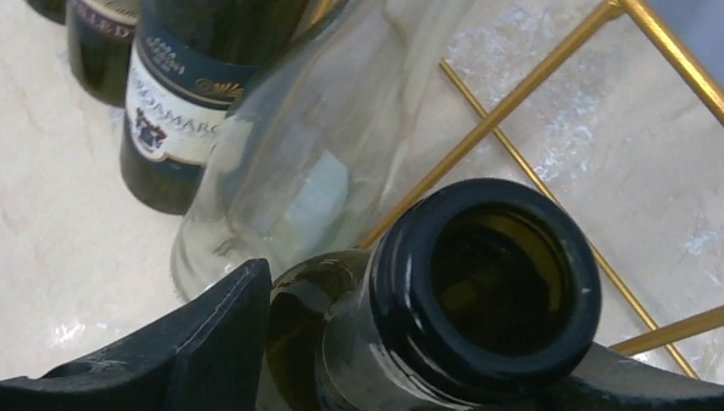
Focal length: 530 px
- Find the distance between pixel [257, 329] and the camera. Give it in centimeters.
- It's about 11.9cm away.
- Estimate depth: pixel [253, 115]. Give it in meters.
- 0.210m or so.
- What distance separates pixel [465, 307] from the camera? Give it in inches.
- Pixel [465, 307] sits about 4.0in away.
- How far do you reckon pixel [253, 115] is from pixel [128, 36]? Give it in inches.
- 5.8in or so.
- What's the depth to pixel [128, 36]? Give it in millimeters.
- I'd estimate 305mm.
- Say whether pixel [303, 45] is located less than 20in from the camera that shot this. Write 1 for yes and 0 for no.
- 1
